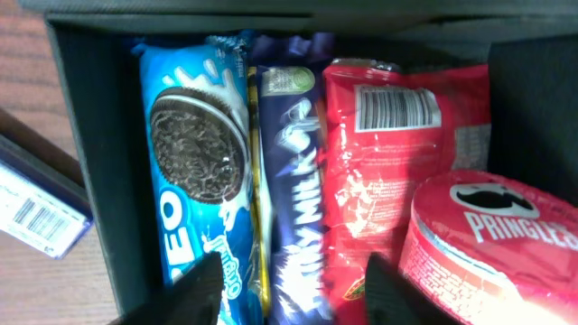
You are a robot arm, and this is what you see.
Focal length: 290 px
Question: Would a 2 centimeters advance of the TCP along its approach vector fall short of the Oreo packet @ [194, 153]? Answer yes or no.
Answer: yes

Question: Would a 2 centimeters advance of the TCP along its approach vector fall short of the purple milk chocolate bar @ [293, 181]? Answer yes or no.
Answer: yes

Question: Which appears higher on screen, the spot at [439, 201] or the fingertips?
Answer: the spot at [439, 201]

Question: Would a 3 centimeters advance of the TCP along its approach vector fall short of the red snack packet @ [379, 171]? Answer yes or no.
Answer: yes

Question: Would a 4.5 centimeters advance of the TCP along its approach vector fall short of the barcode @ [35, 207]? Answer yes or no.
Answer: yes

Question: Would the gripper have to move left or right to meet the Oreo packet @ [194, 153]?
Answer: left

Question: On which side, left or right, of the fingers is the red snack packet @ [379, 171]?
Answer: right

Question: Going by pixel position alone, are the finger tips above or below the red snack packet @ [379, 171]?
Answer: below

